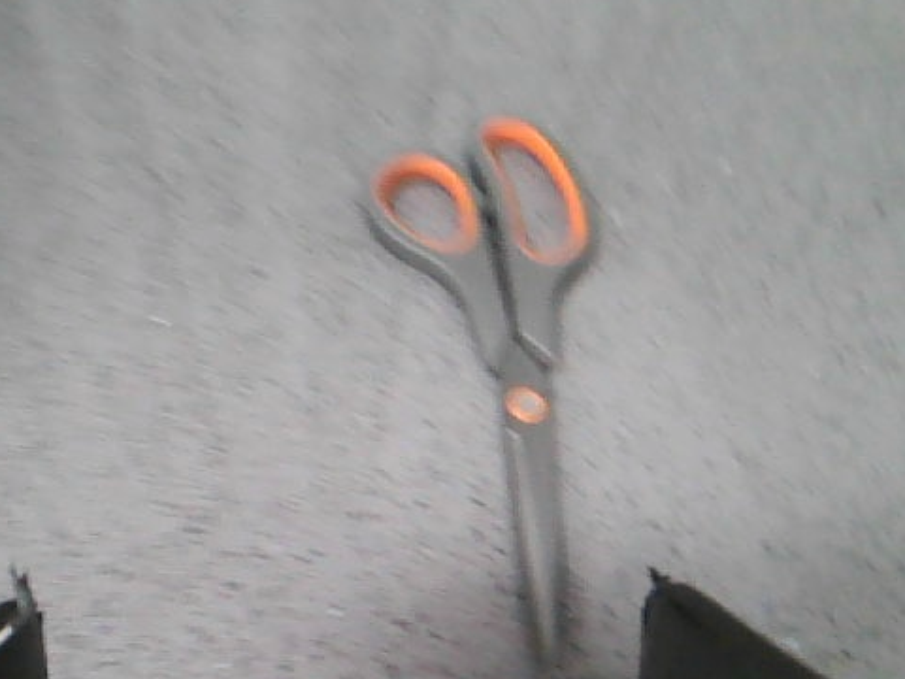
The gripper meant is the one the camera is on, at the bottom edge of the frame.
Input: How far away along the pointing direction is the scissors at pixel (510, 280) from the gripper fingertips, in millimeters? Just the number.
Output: 206
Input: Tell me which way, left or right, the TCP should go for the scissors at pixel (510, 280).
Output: right
